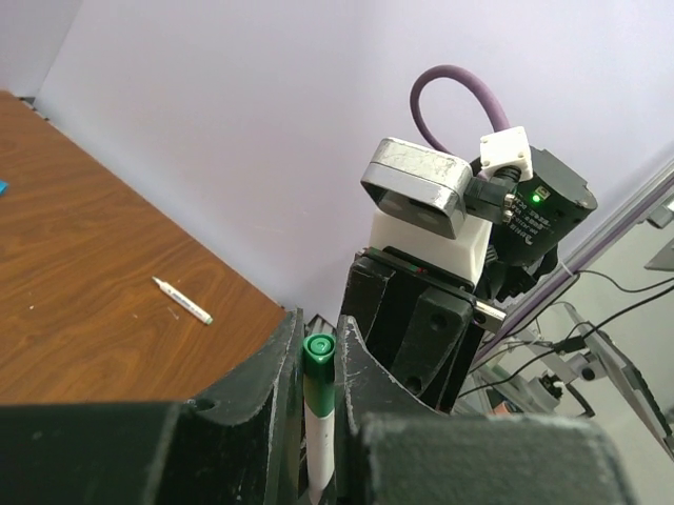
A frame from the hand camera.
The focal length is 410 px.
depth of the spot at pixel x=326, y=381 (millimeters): 123
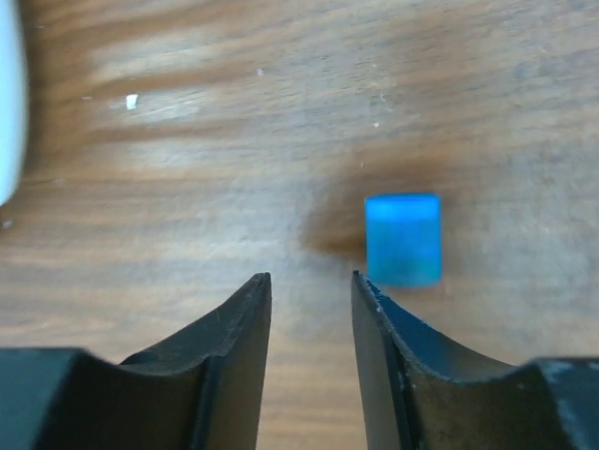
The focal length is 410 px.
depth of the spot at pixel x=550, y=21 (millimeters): 118
